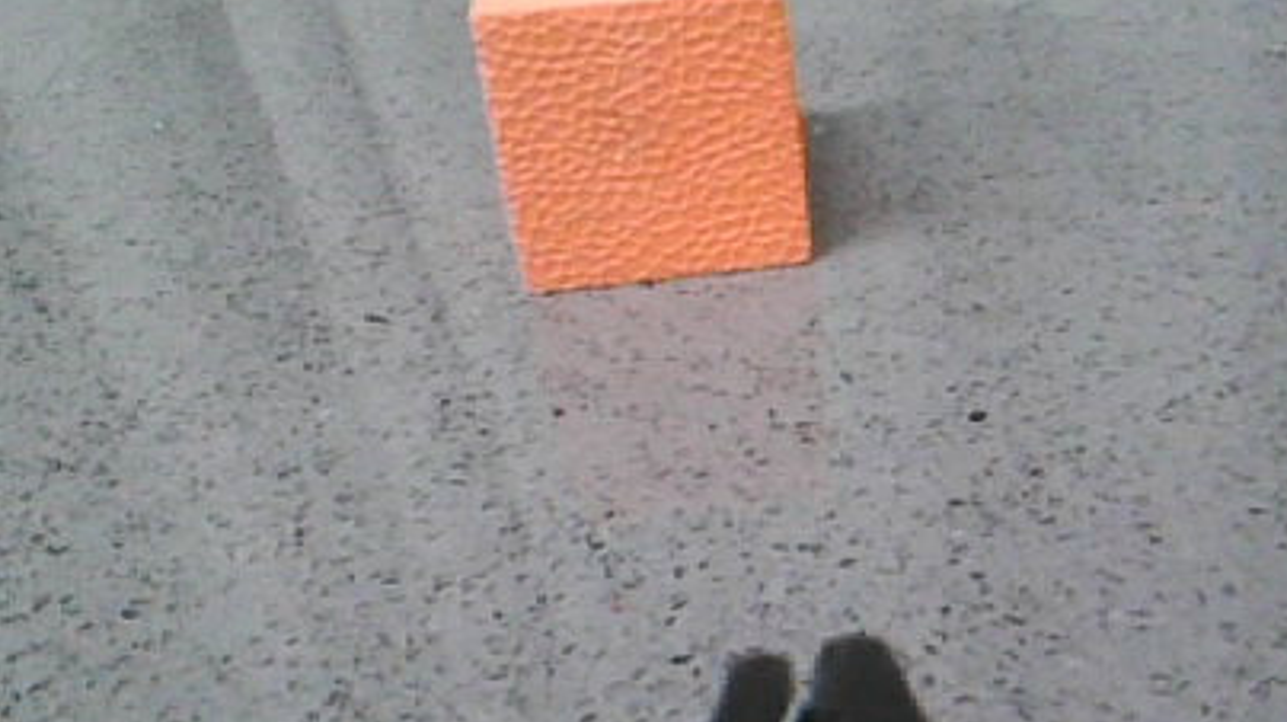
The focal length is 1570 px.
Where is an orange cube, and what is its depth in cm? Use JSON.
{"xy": [646, 87], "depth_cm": 29.9}
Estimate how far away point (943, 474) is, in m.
0.255
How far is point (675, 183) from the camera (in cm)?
31.0
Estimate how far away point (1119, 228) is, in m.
0.324
